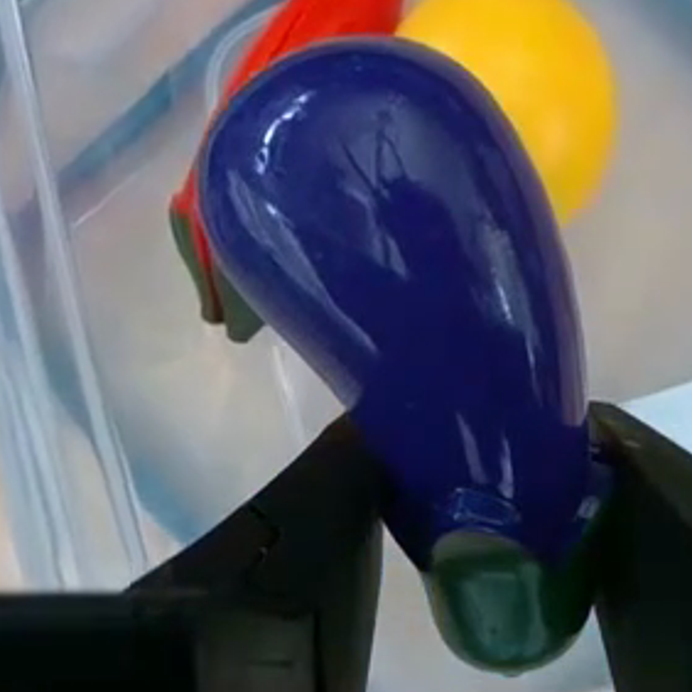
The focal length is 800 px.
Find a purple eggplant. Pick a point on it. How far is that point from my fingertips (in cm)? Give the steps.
Where the fingertips would meet: pixel (486, 444), depth ~ 11.0 cm
Purple eggplant: pixel (393, 273), depth ~ 8.3 cm
Ahead = object depth - fingertip depth = 8.3 - 11.0 = -2.7 cm
Right of the fingertips ~ -1.2 cm
Down from the fingertips ~ -2.2 cm
Straight-line distance = sqrt(ahead**2 + right**2 + down**2) = sqrt((-2.7)**2 + (-1.2)**2 + (-2.2)**2) = 3.7 cm
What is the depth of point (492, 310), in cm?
8.3
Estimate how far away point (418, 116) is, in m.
0.082
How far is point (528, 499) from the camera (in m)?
0.084
